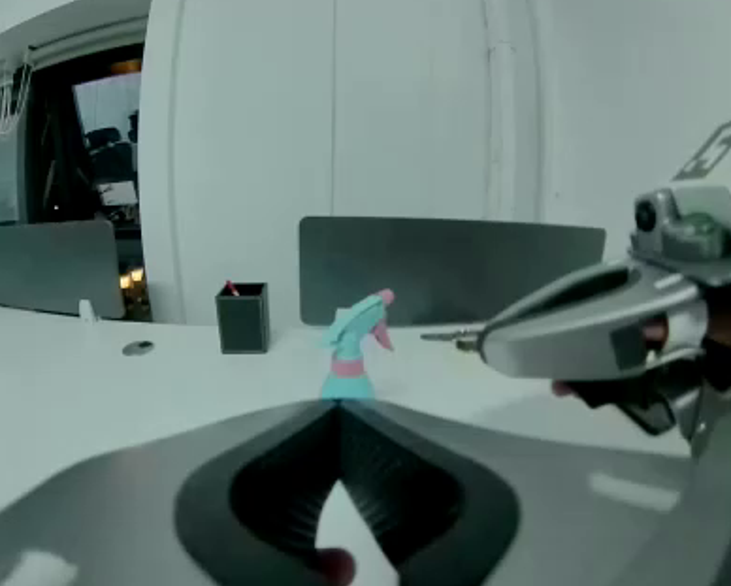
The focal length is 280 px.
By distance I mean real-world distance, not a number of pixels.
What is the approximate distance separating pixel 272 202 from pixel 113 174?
1.154 m

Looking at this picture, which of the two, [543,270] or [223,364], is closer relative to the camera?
[223,364]

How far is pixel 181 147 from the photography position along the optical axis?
2.012ft

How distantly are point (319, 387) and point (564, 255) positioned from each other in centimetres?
61.7

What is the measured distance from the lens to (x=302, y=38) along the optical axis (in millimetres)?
582

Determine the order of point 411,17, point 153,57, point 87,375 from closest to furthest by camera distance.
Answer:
point 87,375 → point 153,57 → point 411,17

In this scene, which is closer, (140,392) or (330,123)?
(140,392)

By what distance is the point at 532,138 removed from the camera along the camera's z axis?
0.762 meters

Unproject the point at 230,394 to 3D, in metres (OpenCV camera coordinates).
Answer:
(-0.199, 0.160, 0.395)

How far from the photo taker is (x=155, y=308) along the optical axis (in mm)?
711

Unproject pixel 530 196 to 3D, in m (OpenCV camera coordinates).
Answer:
(0.527, -0.288, 0.815)

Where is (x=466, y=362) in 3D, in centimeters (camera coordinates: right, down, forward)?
(18.7, 13.0, 52.1)

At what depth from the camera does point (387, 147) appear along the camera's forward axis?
73.5cm

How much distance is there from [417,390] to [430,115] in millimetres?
728

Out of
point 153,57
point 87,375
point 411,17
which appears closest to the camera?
point 87,375

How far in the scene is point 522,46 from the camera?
663 millimetres

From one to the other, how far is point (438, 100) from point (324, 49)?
1.170 feet

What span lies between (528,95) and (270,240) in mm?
920

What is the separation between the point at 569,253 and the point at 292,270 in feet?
2.367

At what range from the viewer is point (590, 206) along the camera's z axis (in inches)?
27.19

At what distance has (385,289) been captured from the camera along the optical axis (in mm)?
589

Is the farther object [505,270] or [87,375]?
[505,270]

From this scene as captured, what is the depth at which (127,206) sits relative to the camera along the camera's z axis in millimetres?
1121
